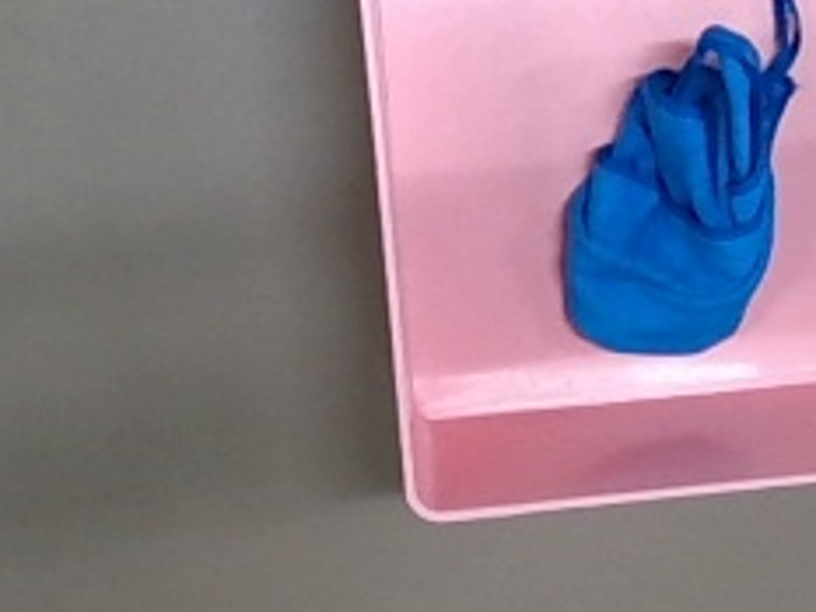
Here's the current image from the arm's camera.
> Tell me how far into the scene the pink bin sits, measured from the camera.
24.7 inches
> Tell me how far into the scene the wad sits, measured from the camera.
23.7 inches
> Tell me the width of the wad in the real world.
3.0 inches
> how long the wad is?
5.6 inches
